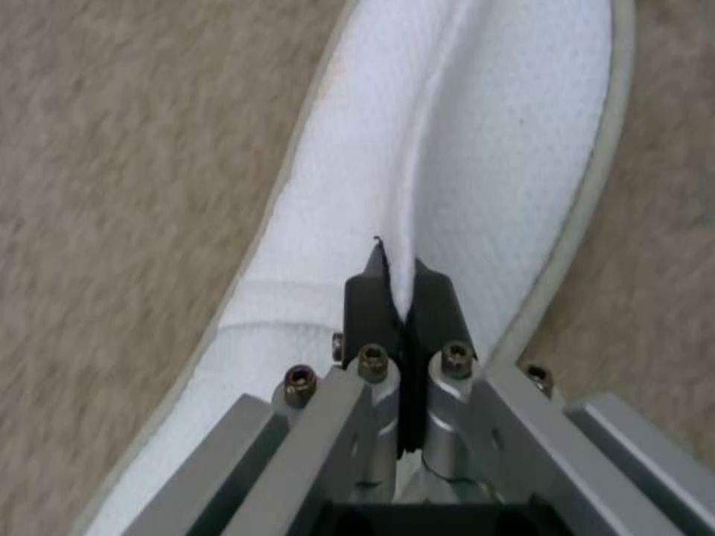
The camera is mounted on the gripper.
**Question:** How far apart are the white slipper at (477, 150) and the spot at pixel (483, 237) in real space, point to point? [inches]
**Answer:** 1.0 inches.

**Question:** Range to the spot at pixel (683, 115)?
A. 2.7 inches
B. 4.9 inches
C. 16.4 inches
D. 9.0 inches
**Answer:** B

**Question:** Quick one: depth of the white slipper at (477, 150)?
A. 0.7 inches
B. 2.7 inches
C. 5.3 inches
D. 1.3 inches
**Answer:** C

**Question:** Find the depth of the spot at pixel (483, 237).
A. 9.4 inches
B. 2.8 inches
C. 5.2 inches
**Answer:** C

